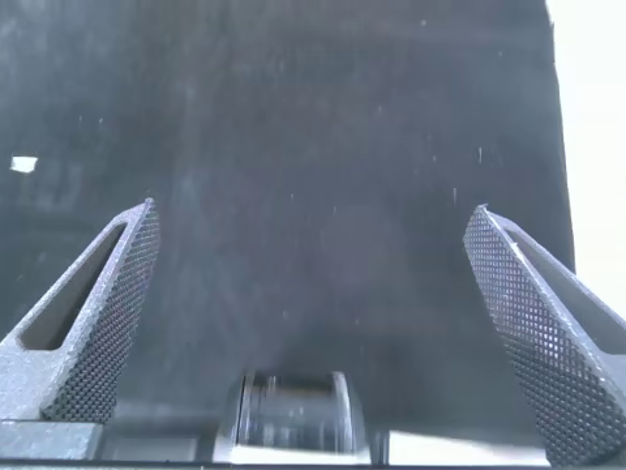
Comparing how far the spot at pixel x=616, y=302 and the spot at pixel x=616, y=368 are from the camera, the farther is the spot at pixel x=616, y=302.
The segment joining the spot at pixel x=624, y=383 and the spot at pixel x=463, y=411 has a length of 294 millimetres.
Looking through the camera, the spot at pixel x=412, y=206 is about 388 millimetres away.
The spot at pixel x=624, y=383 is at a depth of 79 millimetres.
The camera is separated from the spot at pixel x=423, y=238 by 380 millimetres.
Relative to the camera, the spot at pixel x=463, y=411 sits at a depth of 343 millimetres.
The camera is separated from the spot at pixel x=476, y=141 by 412 millimetres.
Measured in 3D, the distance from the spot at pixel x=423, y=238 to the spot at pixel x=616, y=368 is 302 millimetres.
